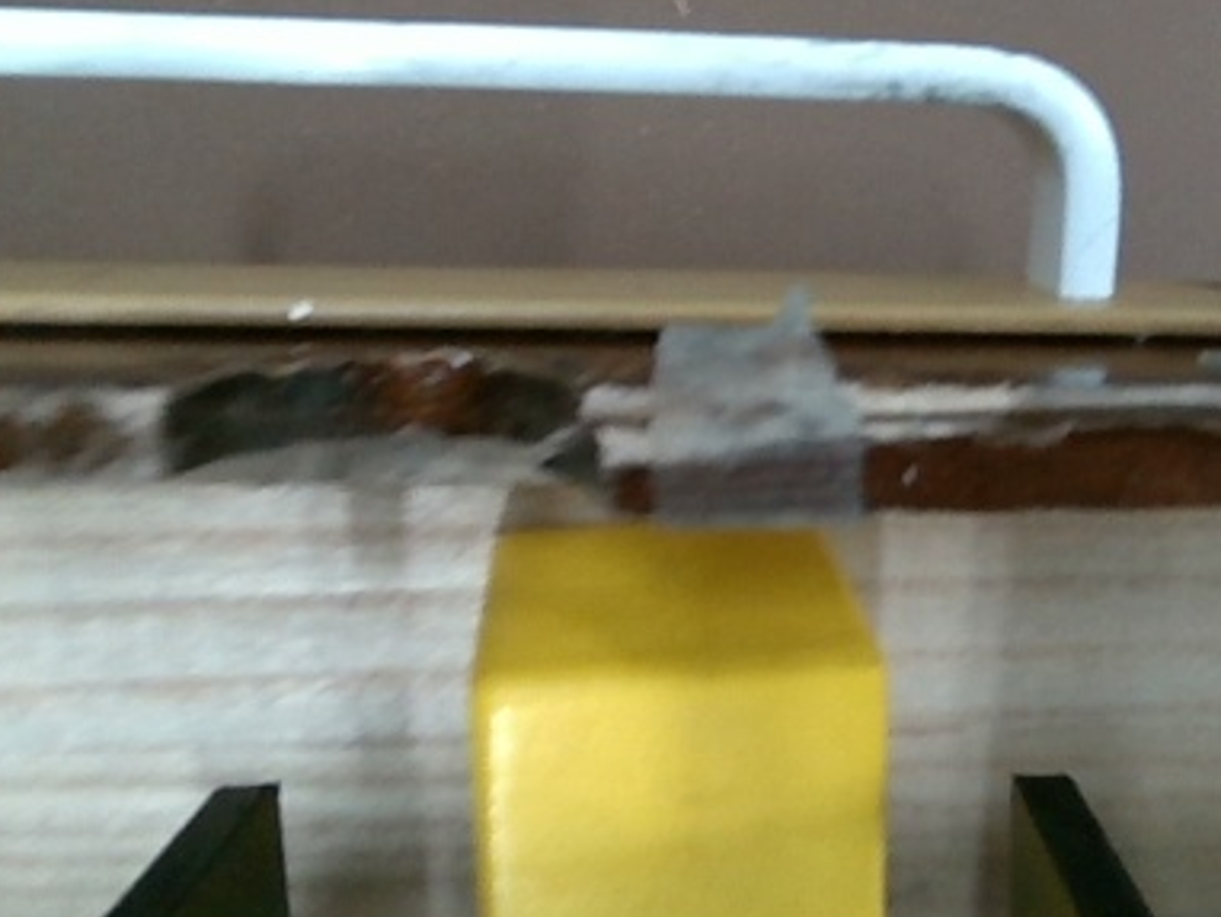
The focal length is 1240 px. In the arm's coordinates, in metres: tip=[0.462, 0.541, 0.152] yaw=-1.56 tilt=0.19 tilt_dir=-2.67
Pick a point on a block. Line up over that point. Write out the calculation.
Block: pixel (676, 781)
Where the gripper would land: (648, 800)
Offset right in the image ≈ 0.003 m
Offset up in the image ≈ 0.019 m
Image right, in the arm's axes = (cos(yaw), sin(yaw)) = (cos(-1.56), sin(-1.56)) = (0.011, -1.000)
Image up, in the arm's axes = (-sin(yaw), cos(yaw)) = (1.000, 0.011)
Move = offset right × image right + offset up × image up = 0.003 × (0.011, -1.000) + 0.019 × (1.000, 0.011) = (0.019, -0.003) m
Target = tip + move = (0.462, 0.541) + (0.019, -0.003) = (0.481, 0.538) m
Length of the move = √(0.019² + (-0.003)²) = 0.019 m
Already lined up (within 0.02 m)? 0.019 < 0.02, so yes
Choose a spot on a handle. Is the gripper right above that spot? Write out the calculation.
Handle: pixel (404, 55)
Where the gripper would land: (648, 800)
Offset right in the image ≈ -0.024 m
Offset up in the image ≈ 0.096 m
Image right, in the arm's axes = (cos(yaw), sin(yaw)) = (cos(-1.56), sin(-1.56)) = (0.011, -1.000)
Image up, in the arm's axes = (-sin(yaw), cos(yaw)) = (1.000, 0.011)
Move = offset right × image right + offset up × image up = -0.024 × (0.011, -1.000) + 0.096 × (1.000, 0.011) = (0.096, 0.025) m
Target = tip + move = (0.462, 0.541) + (0.096, 0.025) = (0.558, 0.566) m
Length of the move = √(0.096² + 0.025²) = 0.099 m
Lined up (within 0.02 m)? 0.099 ≥ 0.02, so no
